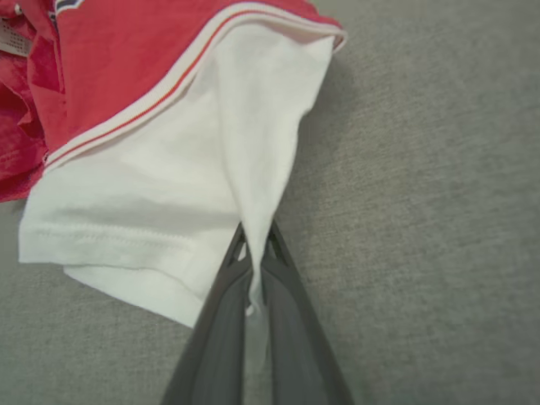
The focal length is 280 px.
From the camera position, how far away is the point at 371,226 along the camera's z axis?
10.1cm

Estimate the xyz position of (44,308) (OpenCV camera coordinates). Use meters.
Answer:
(-0.124, 0.059, 0.139)

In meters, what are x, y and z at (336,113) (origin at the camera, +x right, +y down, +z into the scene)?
(0.030, -0.040, 0.128)

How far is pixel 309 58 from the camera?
104mm

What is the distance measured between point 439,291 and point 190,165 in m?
0.098

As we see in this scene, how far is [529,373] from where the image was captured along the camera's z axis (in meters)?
0.073

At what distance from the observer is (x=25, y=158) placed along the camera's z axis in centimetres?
18.7

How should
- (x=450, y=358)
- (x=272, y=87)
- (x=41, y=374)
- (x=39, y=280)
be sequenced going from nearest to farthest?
(x=450, y=358) < (x=272, y=87) < (x=41, y=374) < (x=39, y=280)

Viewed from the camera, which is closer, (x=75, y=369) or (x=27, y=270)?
(x=75, y=369)

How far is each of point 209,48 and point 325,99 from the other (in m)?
0.058

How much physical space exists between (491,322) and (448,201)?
0.123 ft

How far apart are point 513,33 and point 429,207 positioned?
0.089 m

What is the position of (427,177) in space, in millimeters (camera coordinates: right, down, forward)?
(55, -9, 102)

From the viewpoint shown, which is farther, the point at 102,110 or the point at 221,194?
the point at 102,110

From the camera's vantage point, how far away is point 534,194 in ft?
0.292

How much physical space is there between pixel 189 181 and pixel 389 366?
0.307 feet

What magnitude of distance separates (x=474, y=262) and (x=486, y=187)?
2.6 cm

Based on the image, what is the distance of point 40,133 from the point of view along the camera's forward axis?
193 millimetres

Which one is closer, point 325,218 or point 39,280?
point 325,218

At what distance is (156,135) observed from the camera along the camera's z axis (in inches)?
4.79

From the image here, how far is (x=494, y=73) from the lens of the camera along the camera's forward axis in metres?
0.111

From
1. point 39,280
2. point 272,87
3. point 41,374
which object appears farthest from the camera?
point 39,280

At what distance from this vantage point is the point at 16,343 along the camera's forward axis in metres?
0.137
